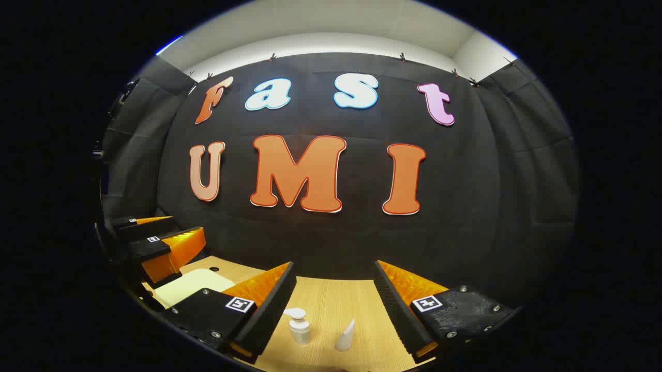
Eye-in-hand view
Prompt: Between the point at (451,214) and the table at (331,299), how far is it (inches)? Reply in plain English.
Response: That's roughly 24.6 inches.

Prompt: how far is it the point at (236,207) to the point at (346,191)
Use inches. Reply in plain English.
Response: It comes to 17.7 inches.

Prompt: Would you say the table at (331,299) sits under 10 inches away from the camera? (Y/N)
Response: N

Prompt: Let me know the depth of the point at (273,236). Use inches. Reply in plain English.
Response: It's about 24.0 inches away.

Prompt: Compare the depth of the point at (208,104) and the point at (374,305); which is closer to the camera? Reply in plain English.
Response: The point at (374,305) sits closer.

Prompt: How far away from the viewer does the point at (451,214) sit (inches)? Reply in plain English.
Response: Somewhere near 22.8 inches.

